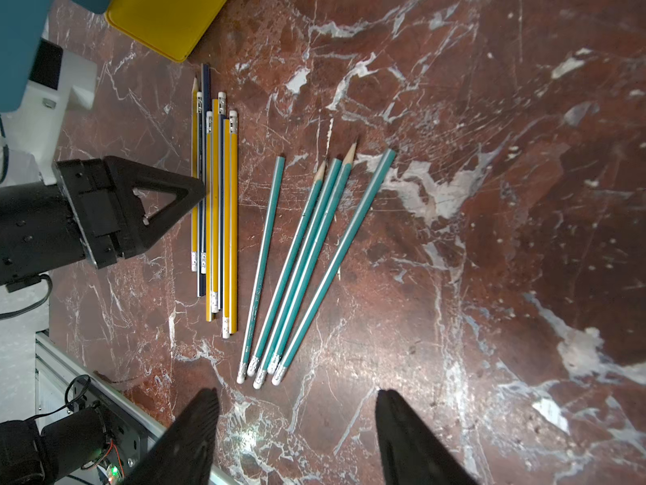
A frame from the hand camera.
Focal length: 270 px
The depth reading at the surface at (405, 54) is 0.18 m.
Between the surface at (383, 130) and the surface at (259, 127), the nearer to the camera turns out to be the surface at (383, 130).
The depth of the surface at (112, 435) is 0.34 m.
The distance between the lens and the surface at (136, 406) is 0.33 m.
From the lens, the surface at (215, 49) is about 0.25 m away.
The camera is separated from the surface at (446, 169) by 0.17 m.
